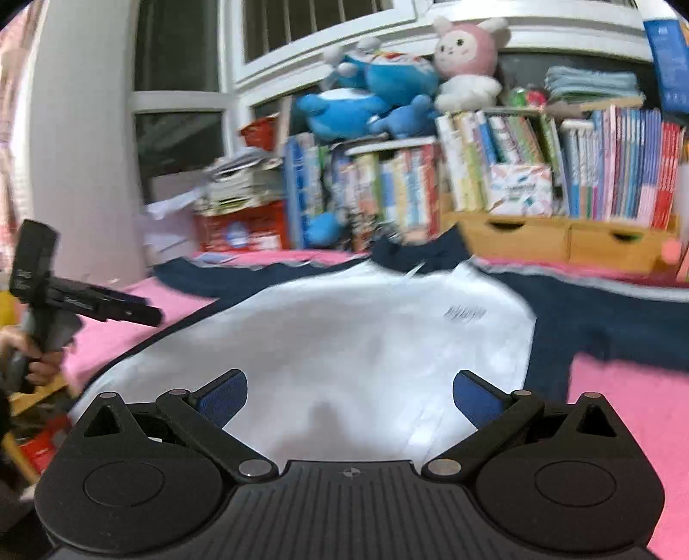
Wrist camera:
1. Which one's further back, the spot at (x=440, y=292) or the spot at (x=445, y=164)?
The spot at (x=445, y=164) is further.
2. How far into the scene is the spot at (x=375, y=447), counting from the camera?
It's about 18.1 centimetres away.
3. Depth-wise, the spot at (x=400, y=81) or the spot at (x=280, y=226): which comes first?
The spot at (x=400, y=81) is closest.
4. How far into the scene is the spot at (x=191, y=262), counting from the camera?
About 75.0 centimetres from the camera.
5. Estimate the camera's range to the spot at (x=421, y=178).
Roughly 62.6 centimetres from the viewpoint.
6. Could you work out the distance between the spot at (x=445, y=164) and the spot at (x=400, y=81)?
About 20.1 centimetres, straight-line.
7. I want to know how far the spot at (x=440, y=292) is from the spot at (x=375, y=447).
I get 28.0 centimetres.
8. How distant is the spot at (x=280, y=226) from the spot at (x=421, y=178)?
Around 35.4 centimetres.
